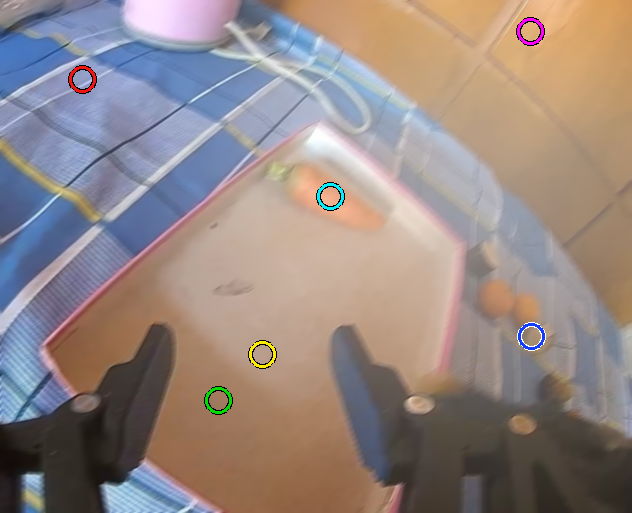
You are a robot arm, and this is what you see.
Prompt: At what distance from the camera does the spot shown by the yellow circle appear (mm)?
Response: 198 mm.

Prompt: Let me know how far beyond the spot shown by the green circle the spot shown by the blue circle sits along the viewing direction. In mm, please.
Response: 193 mm.

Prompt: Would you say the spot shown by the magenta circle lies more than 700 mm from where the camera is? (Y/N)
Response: N.

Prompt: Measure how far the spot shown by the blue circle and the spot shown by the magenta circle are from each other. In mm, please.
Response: 413 mm.

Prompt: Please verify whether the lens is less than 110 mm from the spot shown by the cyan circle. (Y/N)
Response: N.

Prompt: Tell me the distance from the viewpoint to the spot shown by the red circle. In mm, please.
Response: 255 mm.

